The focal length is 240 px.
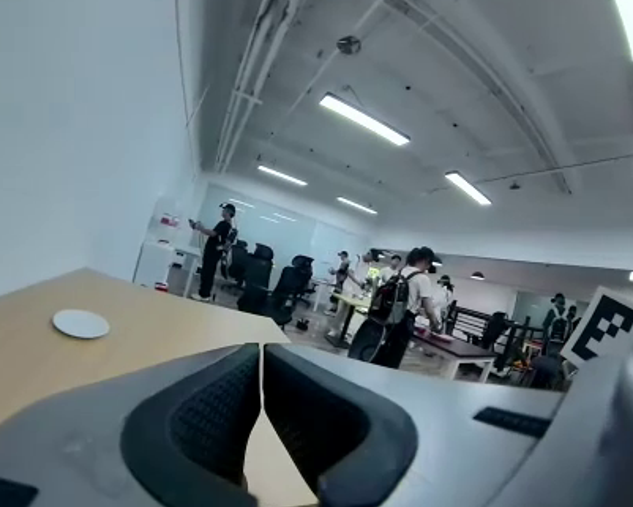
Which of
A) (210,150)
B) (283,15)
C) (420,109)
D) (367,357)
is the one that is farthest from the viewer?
(210,150)

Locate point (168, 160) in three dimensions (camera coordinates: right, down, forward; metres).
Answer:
(-1.271, -0.818, 1.702)

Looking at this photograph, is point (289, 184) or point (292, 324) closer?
point (292, 324)

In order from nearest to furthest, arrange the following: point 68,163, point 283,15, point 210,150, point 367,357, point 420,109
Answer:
point 68,163 → point 283,15 → point 367,357 → point 420,109 → point 210,150

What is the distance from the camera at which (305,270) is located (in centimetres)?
293.9

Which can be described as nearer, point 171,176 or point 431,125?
point 171,176

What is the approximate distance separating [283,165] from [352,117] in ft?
8.316

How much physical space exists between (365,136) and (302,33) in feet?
7.202

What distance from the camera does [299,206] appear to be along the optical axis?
15.776 ft

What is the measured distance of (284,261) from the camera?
4.793m

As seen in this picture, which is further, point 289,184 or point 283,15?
point 289,184

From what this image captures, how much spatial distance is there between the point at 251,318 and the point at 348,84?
10.365 ft

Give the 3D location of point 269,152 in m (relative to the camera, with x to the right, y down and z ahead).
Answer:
(-0.899, -2.050, 4.477)

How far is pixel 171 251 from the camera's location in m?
1.881

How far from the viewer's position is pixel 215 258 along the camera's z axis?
3184mm

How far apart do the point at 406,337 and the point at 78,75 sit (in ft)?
7.757

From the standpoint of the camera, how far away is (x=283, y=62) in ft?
8.211

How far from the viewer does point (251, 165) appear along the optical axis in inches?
173.13

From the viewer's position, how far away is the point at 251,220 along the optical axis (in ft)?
14.787

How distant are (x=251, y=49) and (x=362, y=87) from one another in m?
1.822

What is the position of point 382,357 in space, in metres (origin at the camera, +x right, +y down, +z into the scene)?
(0.551, 0.833, 1.906)

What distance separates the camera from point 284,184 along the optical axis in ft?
15.297

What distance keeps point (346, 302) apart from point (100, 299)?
3.131 meters
